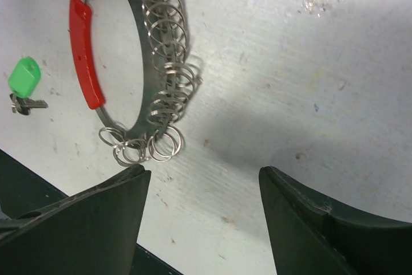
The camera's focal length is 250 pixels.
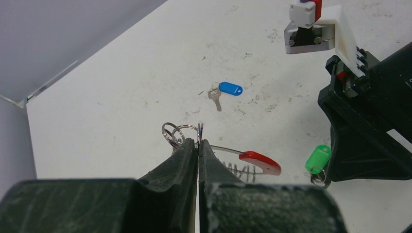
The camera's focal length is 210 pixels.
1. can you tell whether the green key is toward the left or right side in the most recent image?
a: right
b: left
a: right
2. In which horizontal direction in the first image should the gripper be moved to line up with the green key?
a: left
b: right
a: left
